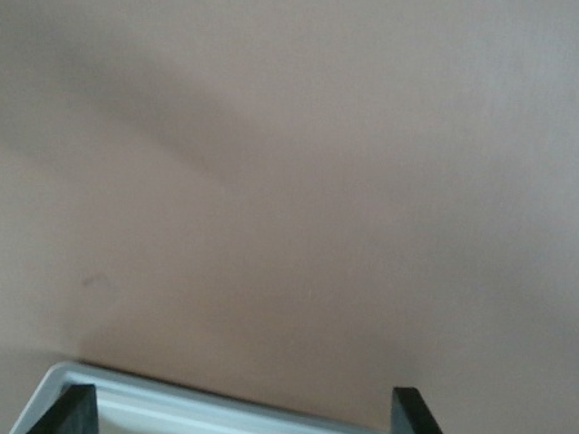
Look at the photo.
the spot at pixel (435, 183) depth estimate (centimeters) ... 32.2
